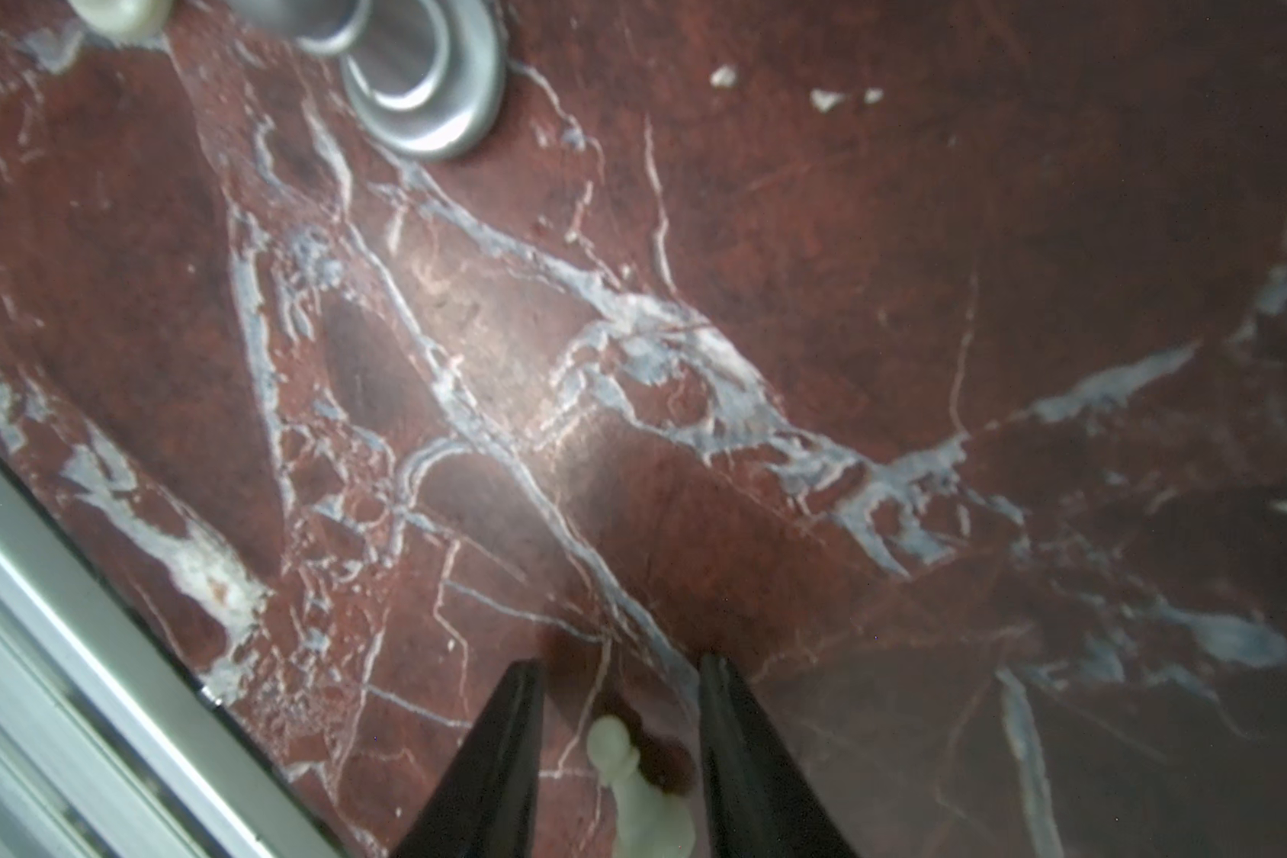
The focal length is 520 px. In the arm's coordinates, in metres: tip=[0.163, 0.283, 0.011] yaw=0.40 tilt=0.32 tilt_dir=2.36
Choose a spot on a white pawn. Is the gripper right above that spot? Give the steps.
White pawn: at (637, 782)
Going straight down, the gripper lands at: (622, 668)
Gap right in the image ~ 0.003 m
Gap up in the image ~ -0.023 m
Image right, in the arm's axes = (cos(yaw), sin(yaw)) = (cos(0.40), sin(0.40)) = (0.921, 0.389)
Image up, in the arm's axes = (-sin(yaw), cos(yaw)) = (-0.389, 0.921)
Move = gap right * image right + gap up * image up = 0.003 * (0.921, 0.389) + (-0.023) * (-0.389, 0.921) = (0.012, -0.020) m
Target = tip + move = (0.163, 0.283) + (0.012, -0.020) = (0.175, 0.263) m
Length of the move = sqrt(0.012**2 + (-0.020)**2) = 0.023 m
Lined up (within 0.02 m)? 0.023 >= 0.02, so no
